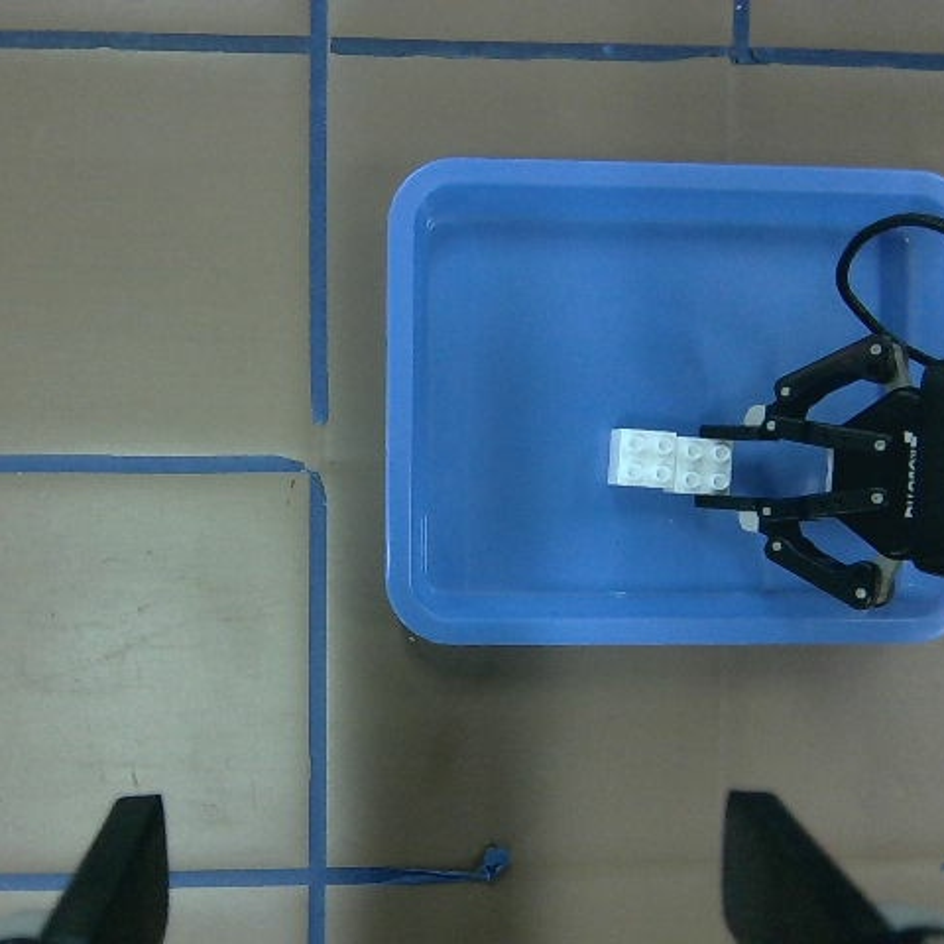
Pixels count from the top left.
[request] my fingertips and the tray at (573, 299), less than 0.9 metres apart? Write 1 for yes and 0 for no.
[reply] 1
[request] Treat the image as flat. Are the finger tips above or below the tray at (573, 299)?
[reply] below
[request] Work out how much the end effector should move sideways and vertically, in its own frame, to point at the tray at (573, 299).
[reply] 0.098 metres to the right, then 0.117 metres up
